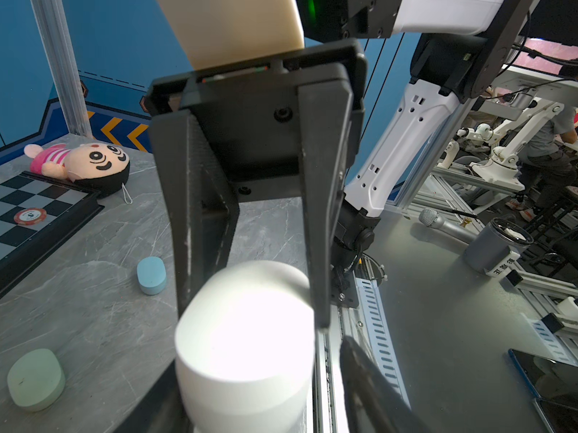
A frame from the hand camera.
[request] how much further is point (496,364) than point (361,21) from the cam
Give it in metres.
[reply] About 0.281m.
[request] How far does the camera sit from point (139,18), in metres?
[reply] That's 0.555m.
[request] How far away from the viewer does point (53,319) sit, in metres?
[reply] 0.310m, roughly.
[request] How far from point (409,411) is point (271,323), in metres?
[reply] About 0.040m apart.
